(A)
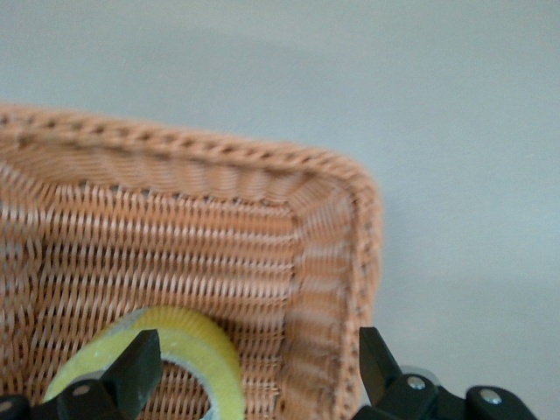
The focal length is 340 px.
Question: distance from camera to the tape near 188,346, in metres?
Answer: Around 0.20 m.

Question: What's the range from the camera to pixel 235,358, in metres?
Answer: Around 0.23 m.

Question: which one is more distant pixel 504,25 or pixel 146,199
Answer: Pixel 504,25.

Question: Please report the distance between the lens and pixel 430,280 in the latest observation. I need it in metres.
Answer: Around 0.27 m.

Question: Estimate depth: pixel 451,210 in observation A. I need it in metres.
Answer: Around 0.28 m.

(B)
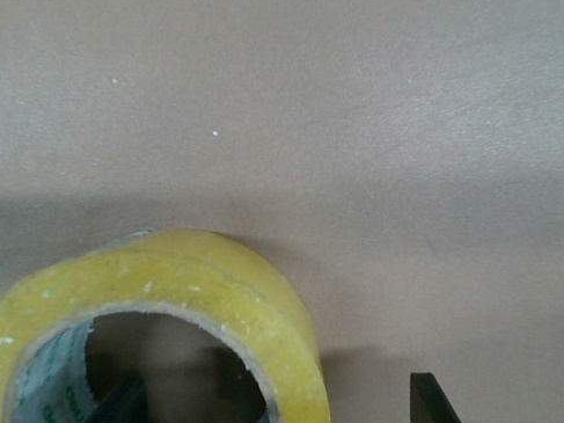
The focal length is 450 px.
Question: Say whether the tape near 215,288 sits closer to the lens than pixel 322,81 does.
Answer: Yes.

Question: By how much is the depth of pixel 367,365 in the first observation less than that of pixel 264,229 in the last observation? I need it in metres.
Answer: 0.03 m.

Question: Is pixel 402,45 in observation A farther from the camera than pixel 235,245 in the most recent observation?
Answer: Yes.

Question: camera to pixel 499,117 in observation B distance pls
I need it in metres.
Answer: Around 0.16 m.

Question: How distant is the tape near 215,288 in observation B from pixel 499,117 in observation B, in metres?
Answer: Around 0.12 m.

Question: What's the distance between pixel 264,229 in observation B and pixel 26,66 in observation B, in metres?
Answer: Around 0.10 m.

